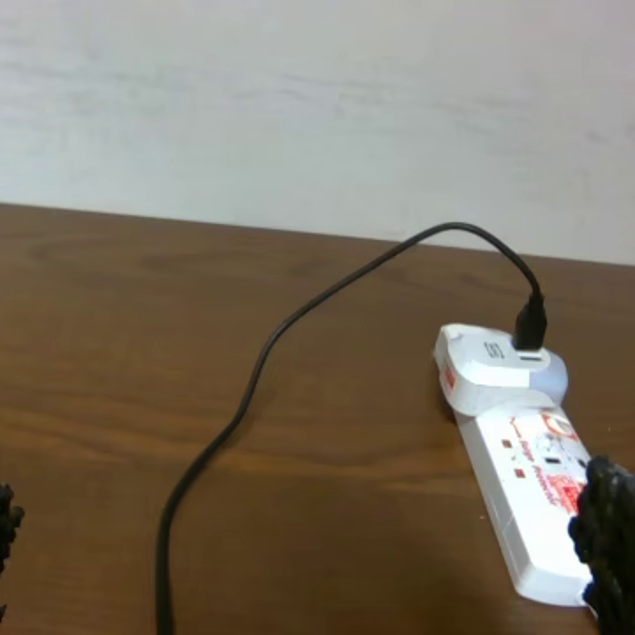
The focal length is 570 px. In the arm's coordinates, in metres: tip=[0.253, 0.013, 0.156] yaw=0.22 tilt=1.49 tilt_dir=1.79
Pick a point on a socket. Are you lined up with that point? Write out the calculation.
Socket: at (521, 485)
Where the gripper would land, going straight down: below the picture
Error right in the picture: about 0.135 m
Error up in the picture: about 0.150 m
Picture right, in the arm's axes = (cos(yaw), sin(yaw)) = (cos(0.22), sin(0.22)) = (0.976, 0.218)
Picture up, in the arm's axes = (-sin(yaw), cos(yaw)) = (-0.218, 0.976)
Move = error right * picture right + error up * picture up = 0.135 * (0.976, 0.218) + 0.150 * (-0.218, 0.976) = (0.099, 0.176) m
New position = tip + move = (0.253, 0.013) + (0.099, 0.176) = (0.352, 0.189) m
Distance to move = sqrt(0.099^2 + 0.176^2) = 0.202 m
Lined up (within 0.02 m)? 0.202 >= 0.02, so no
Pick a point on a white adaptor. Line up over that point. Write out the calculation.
White adaptor: at (493, 358)
Where the gripper would land, going straight down: below the picture
Error right in the picture: about 0.131 m
Error up in the picture: about 0.215 m
Picture right, in the arm's axes = (cos(yaw), sin(yaw)) = (cos(0.22), sin(0.22)) = (0.976, 0.218)
Picture up, in the arm's axes = (-sin(yaw), cos(yaw)) = (-0.218, 0.976)
Move = error right * picture right + error up * picture up = 0.131 * (0.976, 0.218) + 0.215 * (-0.218, 0.976) = (0.081, 0.238) m
New position = tip + move = (0.253, 0.013) + (0.081, 0.238) = (0.334, 0.251) m
Distance to move = sqrt(0.081^2 + 0.238^2) = 0.251 m
Lined up already (within 0.02 m)? 0.251 >= 0.02, so no
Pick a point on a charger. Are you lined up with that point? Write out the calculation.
Charger: at (530, 325)
Where the gripper would land, going straight down: below the picture
Error right in the picture: about 0.156 m
Error up in the picture: about 0.233 m
Picture right, in the arm's axes = (cos(yaw), sin(yaw)) = (cos(0.22), sin(0.22)) = (0.976, 0.218)
Picture up, in the arm's axes = (-sin(yaw), cos(yaw)) = (-0.218, 0.976)
Move = error right * picture right + error up * picture up = 0.156 * (0.976, 0.218) + 0.233 * (-0.218, 0.976) = (0.101, 0.261) m
New position = tip + move = (0.253, 0.013) + (0.101, 0.261) = (0.354, 0.274) m
Distance to move = sqrt(0.101^2 + 0.261^2) = 0.280 m
Lined up (within 0.02 m)? 0.280 >= 0.02, so no
